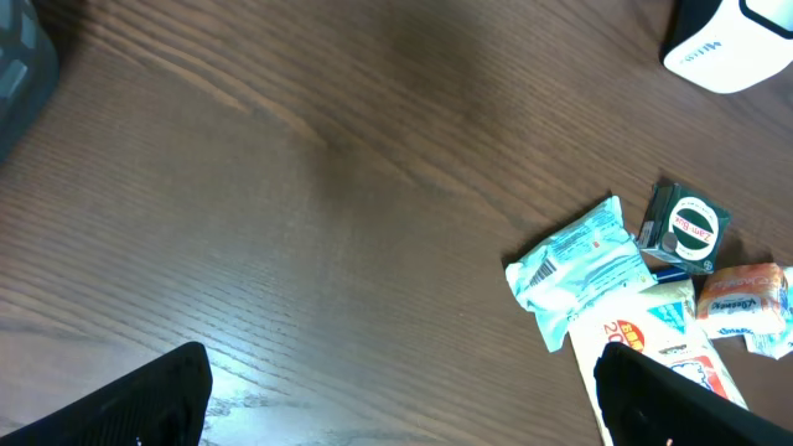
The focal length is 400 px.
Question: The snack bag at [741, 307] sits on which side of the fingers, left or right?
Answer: Right!

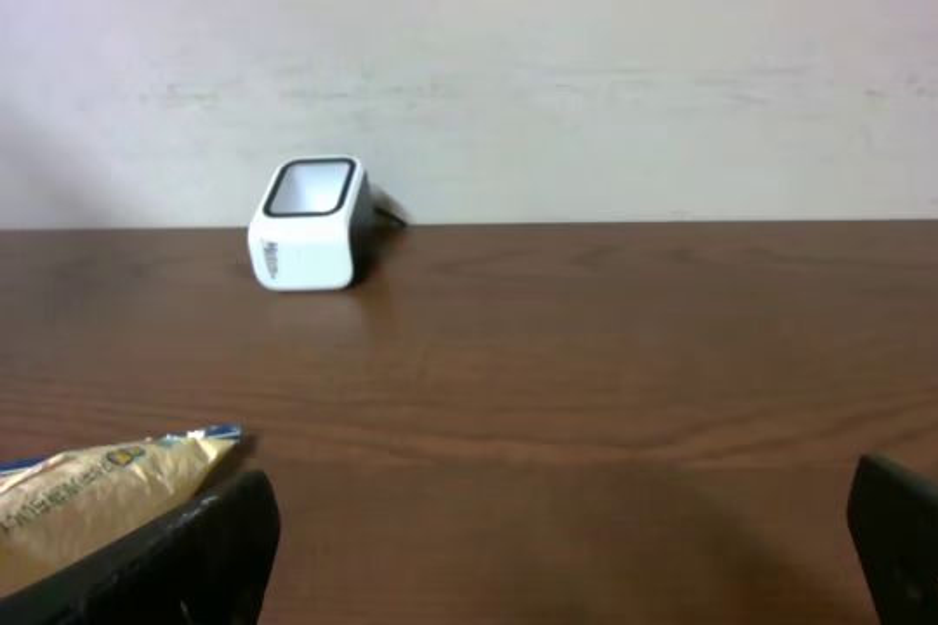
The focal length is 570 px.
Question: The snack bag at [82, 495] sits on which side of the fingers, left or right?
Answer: Left!

